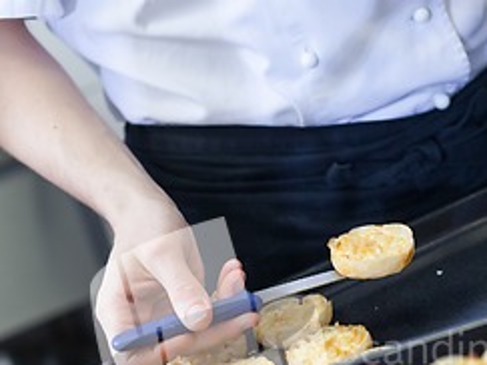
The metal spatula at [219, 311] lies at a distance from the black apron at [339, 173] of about 0.24 m.
